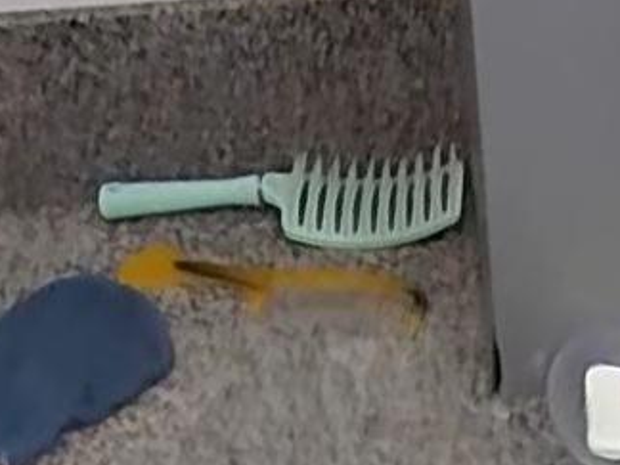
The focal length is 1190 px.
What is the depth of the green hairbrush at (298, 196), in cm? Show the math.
Edges: (99, 214), (464, 196)
Actual size parallel to the image plane: about 25.2 cm
Apparent size = sqrt((464 - 99)^2 + (214 - 196)^2) = 365 px
Depth = focal length * actual size / apparent size = 1190 * 25.2 / 365 = 82.2 cm
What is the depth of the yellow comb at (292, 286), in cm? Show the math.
Edges: (118, 263), (428, 304)
Actual size parallel to the image plane: about 20.5 cm
Apparent size = sqrt((428 - 118)^2 + (304 - 263)^2) = 313 px
Depth = focal length * actual size / apparent size = 1190 * 20.5 / 313 = 77.9 cm
